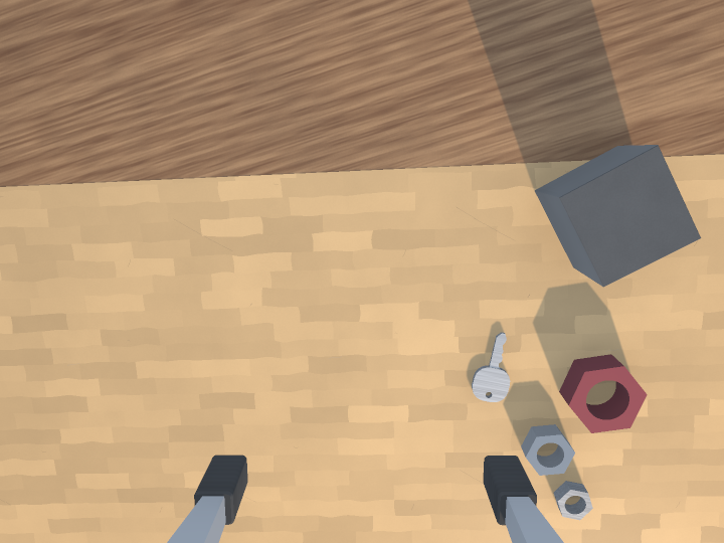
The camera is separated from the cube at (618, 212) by 28.4cm.
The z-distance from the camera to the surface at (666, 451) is 36.2cm.
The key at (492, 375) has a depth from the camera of 35.4cm.
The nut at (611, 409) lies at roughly 34.7cm from the camera.
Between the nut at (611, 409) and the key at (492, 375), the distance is 7.2cm.
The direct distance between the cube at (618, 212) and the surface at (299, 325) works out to 19.0cm.
